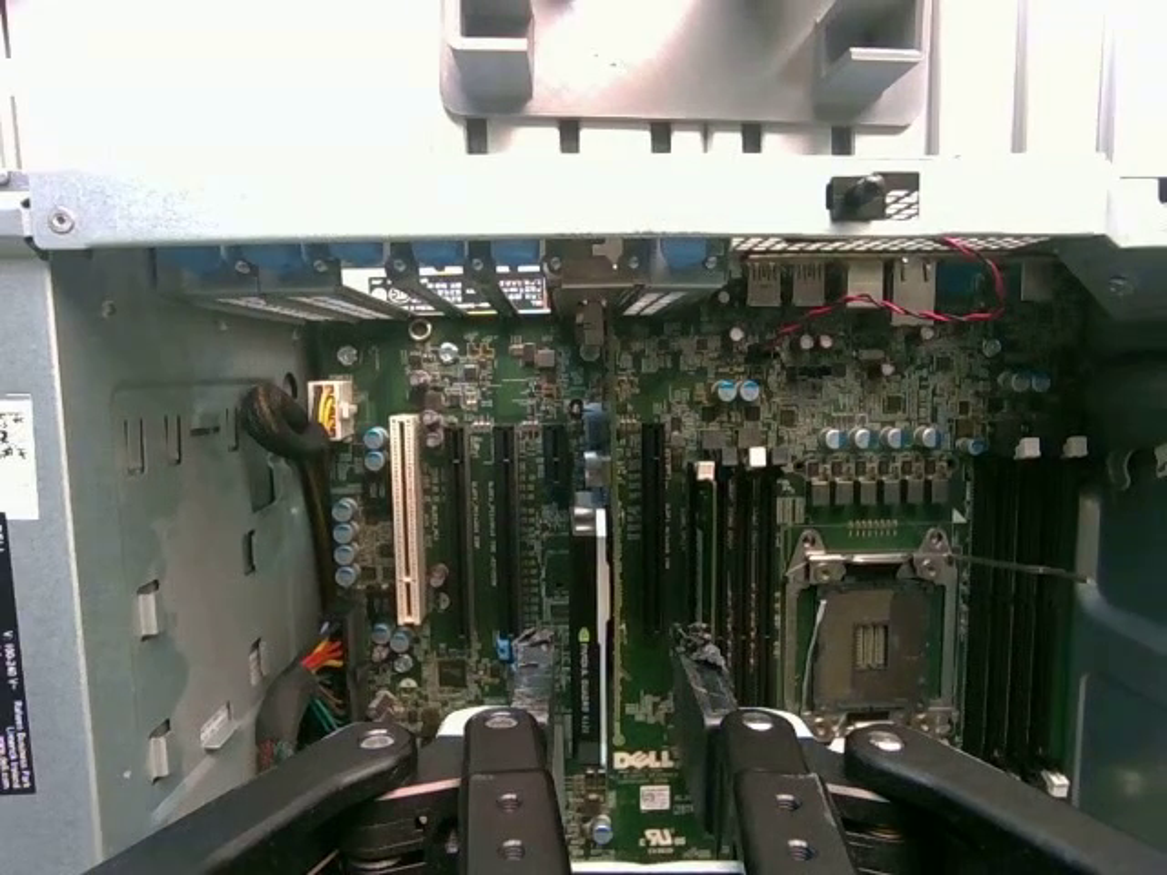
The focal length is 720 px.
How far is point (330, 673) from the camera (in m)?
0.279
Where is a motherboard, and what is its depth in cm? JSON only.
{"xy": [593, 493], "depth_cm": 25.0}
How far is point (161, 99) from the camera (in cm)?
29.7
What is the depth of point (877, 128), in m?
0.311
